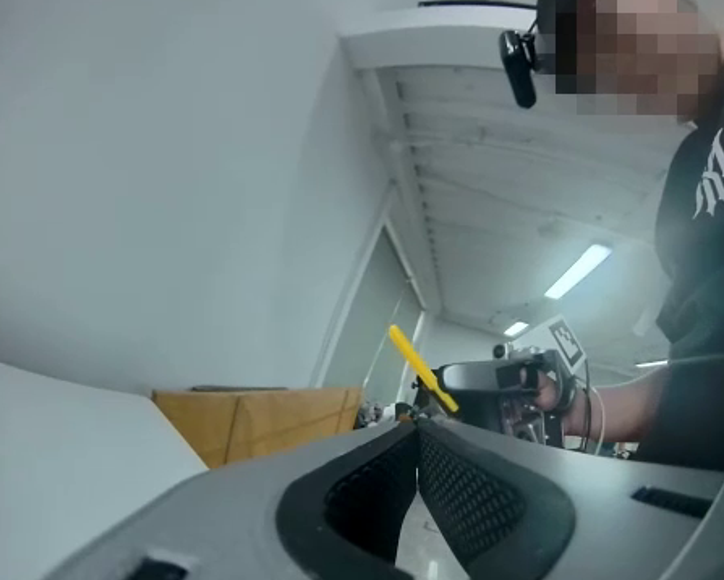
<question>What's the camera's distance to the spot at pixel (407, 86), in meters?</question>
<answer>Roughly 1.299 meters from the viewpoint.</answer>
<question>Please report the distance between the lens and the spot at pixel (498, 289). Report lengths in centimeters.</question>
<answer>Around 316.9 centimeters.</answer>
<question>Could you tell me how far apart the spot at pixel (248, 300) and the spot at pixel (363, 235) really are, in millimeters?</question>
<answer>My estimate is 1031 millimeters.</answer>
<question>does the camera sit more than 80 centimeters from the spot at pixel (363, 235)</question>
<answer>yes</answer>
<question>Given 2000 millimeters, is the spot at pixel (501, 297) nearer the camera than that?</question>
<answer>no</answer>
